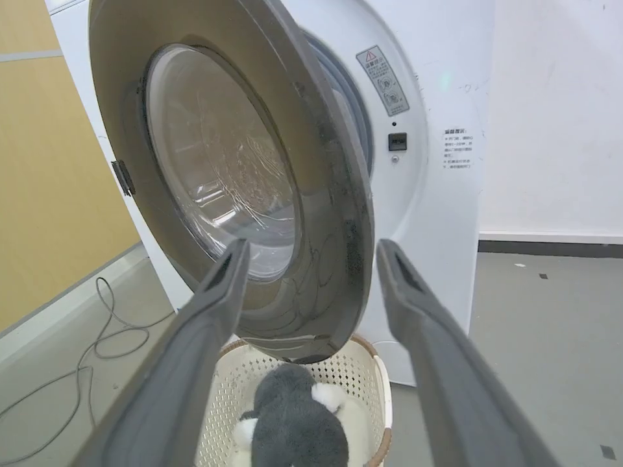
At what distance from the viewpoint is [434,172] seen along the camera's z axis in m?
0.381

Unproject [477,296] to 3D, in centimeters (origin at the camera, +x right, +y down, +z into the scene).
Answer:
(41.9, 15.8, 79.8)

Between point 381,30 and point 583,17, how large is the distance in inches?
24.08

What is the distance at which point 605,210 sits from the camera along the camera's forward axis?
2.552 feet

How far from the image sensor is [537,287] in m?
0.791

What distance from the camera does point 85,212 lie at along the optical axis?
104.3cm

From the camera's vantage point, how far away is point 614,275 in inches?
30.70

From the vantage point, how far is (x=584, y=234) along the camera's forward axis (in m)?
0.818

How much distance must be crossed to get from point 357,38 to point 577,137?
0.686 meters

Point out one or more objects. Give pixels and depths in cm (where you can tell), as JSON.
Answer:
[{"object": "cream plastic basket", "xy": [376, 383]}, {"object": "washing machine", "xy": [439, 213], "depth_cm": 40.5}]

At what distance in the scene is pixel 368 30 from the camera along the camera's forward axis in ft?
1.137

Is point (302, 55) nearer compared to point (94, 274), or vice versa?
point (302, 55)

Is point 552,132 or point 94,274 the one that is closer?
point 552,132

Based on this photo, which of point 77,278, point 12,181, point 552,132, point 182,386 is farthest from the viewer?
point 77,278

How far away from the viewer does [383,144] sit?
404mm

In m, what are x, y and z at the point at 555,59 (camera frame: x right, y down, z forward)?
(0.536, -0.383, 0.675)

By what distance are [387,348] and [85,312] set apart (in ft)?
3.293

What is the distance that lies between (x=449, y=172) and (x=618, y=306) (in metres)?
0.663
